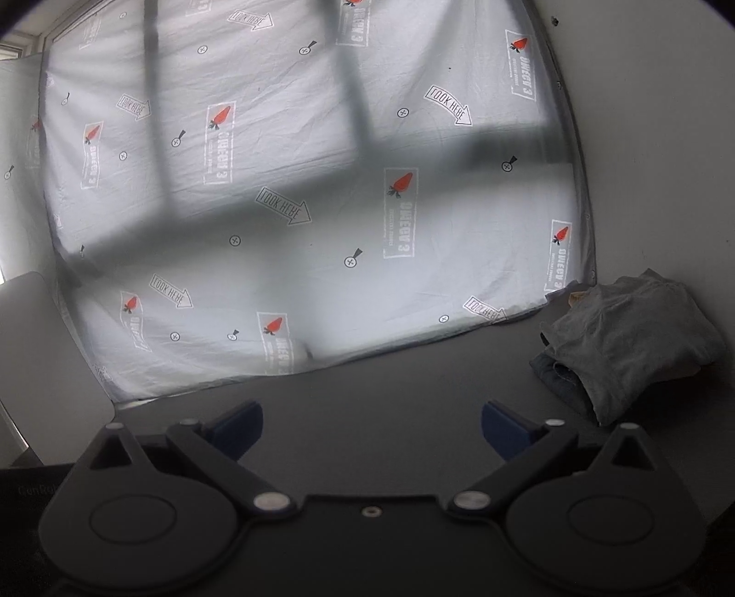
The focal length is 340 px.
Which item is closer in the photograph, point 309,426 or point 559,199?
point 309,426

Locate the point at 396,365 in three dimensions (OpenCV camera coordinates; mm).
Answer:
(56, 117, 861)

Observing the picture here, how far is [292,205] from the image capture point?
77.7 centimetres

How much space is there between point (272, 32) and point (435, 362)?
3.131 feet

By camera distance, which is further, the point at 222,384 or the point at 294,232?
the point at 222,384

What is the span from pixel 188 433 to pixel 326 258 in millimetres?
755

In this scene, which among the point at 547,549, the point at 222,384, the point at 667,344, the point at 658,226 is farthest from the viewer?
the point at 222,384

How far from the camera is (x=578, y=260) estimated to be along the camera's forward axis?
895mm

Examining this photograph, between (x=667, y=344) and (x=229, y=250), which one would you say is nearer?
(x=667, y=344)

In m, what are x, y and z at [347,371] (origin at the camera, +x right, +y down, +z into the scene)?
(-0.072, 0.136, 0.882)

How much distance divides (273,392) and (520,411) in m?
0.603

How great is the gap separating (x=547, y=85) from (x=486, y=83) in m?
0.199

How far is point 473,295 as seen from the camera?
90.9cm

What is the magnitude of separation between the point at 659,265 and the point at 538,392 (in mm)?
434

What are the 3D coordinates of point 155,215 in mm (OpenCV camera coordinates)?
(-591, -279, 756)

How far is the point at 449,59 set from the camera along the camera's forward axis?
0.660 metres

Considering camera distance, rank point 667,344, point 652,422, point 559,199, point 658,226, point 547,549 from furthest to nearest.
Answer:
point 559,199 → point 658,226 → point 652,422 → point 667,344 → point 547,549

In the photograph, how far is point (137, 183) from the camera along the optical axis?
72.1 centimetres

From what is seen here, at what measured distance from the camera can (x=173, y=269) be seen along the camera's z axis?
808 mm

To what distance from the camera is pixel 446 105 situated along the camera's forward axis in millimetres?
703

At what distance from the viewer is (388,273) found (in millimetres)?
840

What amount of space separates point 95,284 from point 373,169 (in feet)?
2.976

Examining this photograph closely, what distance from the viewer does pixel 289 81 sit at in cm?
66.8
